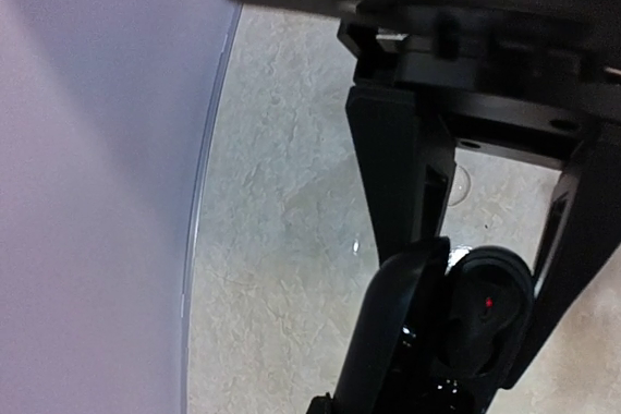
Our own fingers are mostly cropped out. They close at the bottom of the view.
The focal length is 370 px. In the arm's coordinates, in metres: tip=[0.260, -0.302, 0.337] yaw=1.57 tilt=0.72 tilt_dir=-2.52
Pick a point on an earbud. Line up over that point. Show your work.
Earbud: pixel (487, 318)
Where the gripper would land: (347, 412)
Gap right in the picture ≈ 0.036 m
Gap up in the picture ≈ 0.027 m
Picture right, in the arm's axes = (cos(yaw), sin(yaw)) = (cos(1.57), sin(1.57)) = (0.001, 1.000)
Picture up, in the arm's axes = (-sin(yaw), cos(yaw)) = (-1.000, 0.001)
Move = gap right × picture right + gap up × picture up = 0.036 × (0.001, 1.000) + 0.027 × (-1.000, 0.001) = (-0.027, 0.036) m
New position = tip + move = (0.260, -0.302) + (-0.027, 0.036) = (0.233, -0.266) m
Length of the move = √((-0.027)² + 0.036²) = 0.045 m
Lined up already (within 0.02 m)? 0.045 ≥ 0.02, so no
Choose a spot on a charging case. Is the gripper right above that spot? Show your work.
Charging case: pixel (447, 411)
Where the gripper would land: (347, 412)
Gap right in the picture ≈ 0.026 m
Gap up in the picture ≈ 0.000 m
Picture right, in the arm's axes = (cos(yaw), sin(yaw)) = (cos(1.57), sin(1.57)) = (0.001, 1.000)
Picture up, in the arm's axes = (-sin(yaw), cos(yaw)) = (-1.000, 0.001)
Move = gap right × picture right + gap up × picture up = 0.026 × (0.001, 1.000) + 0.000 × (-1.000, 0.001) = (0.000, 0.026) m
New position = tip + move = (0.260, -0.302) + (0.000, 0.026) = (0.260, -0.276) m
Length of the move = √(0.000² + 0.026²) = 0.026 m
Lined up (within 0.02 m)? 0.026 ≥ 0.02, so no
